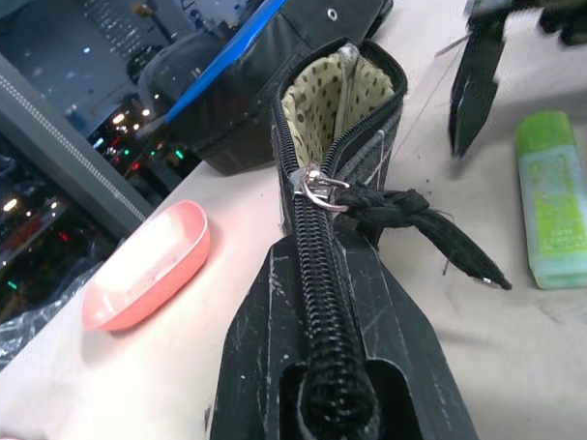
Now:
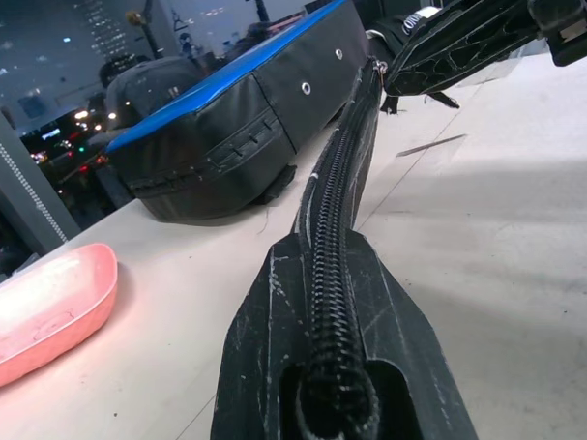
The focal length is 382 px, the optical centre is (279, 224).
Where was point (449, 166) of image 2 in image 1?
hidden
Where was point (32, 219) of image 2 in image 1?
[111, 211]
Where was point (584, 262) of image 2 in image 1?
out of view
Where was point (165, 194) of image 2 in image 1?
[227, 147]
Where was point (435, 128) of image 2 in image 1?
hidden
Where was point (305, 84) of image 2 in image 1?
[330, 11]
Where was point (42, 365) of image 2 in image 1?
[168, 300]
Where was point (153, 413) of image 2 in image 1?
hidden
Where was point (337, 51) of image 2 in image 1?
out of view
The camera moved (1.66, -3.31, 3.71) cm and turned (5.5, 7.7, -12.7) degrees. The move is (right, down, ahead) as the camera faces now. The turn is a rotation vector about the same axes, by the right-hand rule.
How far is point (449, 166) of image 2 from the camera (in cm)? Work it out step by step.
Same point in image 1: hidden, so can't triangulate
Depth by eye ≈ 32.8 cm
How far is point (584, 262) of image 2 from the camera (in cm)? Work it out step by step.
Same point in image 1: out of view, so can't triangulate
Depth by eye ≈ 19.0 cm
